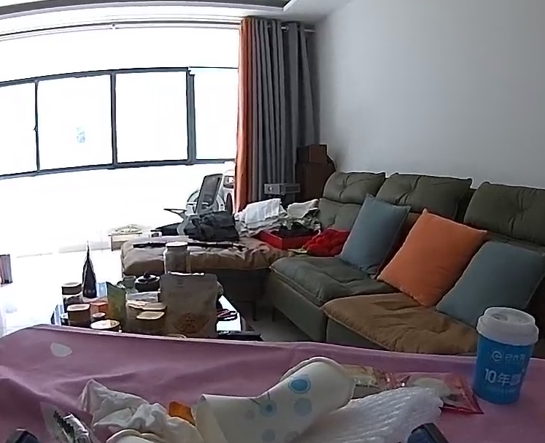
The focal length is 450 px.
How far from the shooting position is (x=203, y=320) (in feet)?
3.91

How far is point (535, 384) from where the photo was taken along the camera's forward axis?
1.209 ft

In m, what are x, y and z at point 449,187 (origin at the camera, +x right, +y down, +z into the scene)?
(0.875, -0.193, 2.112)

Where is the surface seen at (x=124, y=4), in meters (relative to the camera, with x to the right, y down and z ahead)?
(-1.110, -1.808, 3.181)

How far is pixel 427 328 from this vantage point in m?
1.44

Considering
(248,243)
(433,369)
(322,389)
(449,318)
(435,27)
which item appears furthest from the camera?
(248,243)

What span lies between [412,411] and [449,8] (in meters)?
2.62

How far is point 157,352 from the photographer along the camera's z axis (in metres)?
0.43

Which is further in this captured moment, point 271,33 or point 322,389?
point 271,33

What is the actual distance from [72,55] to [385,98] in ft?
10.63

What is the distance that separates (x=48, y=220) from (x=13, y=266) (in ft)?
2.98

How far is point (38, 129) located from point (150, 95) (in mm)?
1344

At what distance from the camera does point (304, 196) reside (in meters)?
3.73

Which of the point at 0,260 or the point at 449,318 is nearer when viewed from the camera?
the point at 449,318

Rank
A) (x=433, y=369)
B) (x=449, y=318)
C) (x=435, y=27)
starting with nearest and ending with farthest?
(x=433, y=369) < (x=449, y=318) < (x=435, y=27)

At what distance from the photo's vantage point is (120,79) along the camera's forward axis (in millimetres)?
4793

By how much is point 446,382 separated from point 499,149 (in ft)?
6.31

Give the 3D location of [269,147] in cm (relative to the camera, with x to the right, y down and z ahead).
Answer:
(-1.8, -65.6, 391.5)

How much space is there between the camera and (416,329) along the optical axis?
55.92 inches

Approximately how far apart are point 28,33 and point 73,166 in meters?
1.75

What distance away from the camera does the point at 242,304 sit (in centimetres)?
255.2

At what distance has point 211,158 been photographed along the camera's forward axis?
17.121ft

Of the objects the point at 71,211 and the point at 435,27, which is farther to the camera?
the point at 71,211
